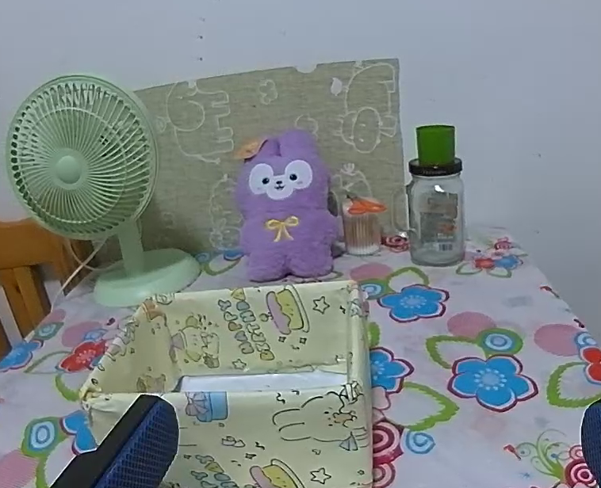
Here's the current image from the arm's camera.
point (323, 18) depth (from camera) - 0.68 m
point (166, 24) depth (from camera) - 0.70 m
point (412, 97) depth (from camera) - 0.71 m
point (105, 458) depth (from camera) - 0.09 m
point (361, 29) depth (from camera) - 0.68 m
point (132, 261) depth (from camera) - 0.70 m
